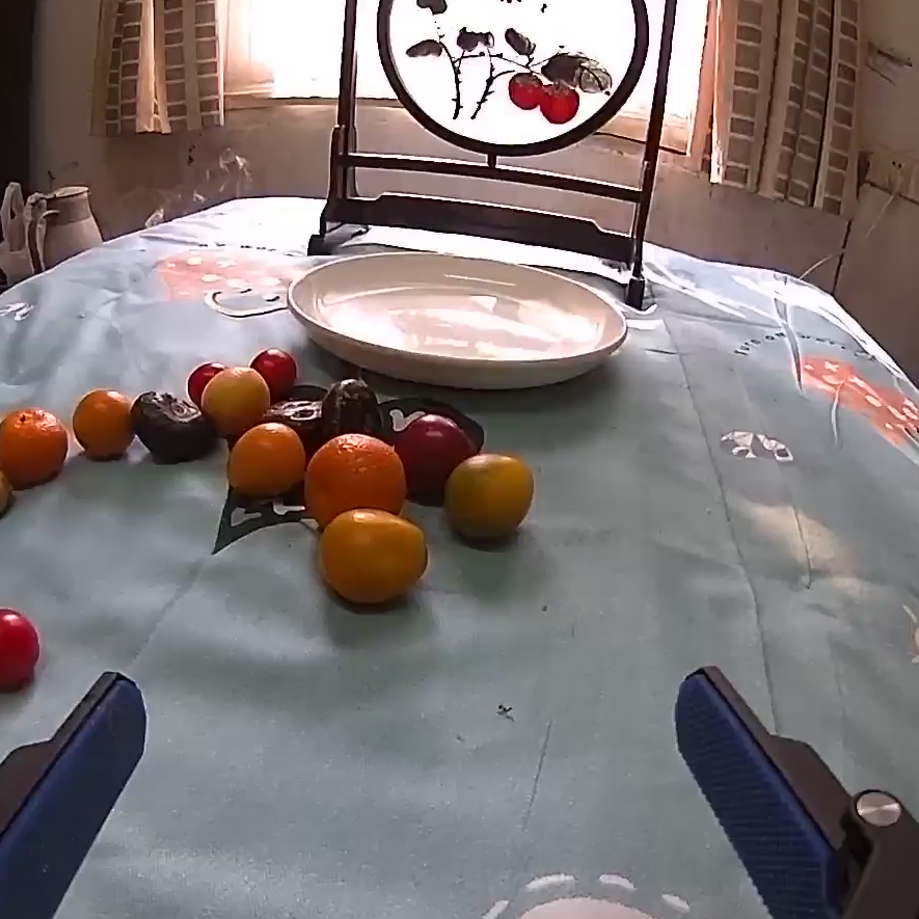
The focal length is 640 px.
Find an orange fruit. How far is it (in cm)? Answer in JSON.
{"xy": [355, 469], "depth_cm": 26.8}
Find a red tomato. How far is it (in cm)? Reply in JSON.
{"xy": [3, 648], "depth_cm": 19.2}
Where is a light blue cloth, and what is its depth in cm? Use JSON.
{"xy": [401, 854], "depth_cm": 16.4}
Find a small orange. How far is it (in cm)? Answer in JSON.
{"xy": [101, 423], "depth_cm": 31.4}
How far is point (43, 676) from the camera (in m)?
0.20
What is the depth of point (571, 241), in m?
0.66
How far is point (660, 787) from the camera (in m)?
0.18
